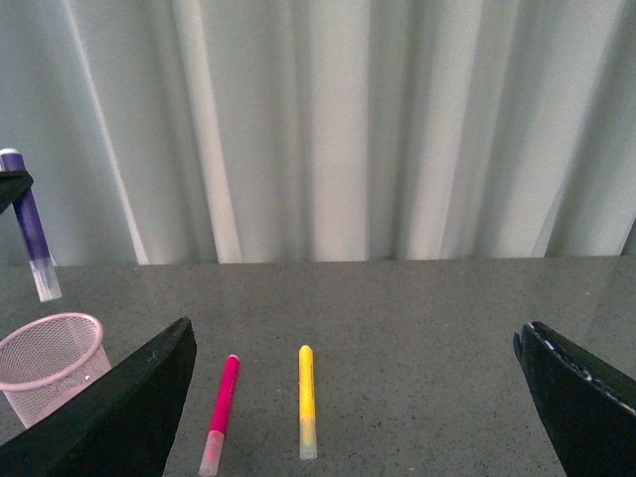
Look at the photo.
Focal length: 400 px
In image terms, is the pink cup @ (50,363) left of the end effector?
yes
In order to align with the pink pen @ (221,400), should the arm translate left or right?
left
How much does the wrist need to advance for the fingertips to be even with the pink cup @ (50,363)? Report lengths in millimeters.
186 millimeters
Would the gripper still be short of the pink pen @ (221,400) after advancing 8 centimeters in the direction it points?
yes
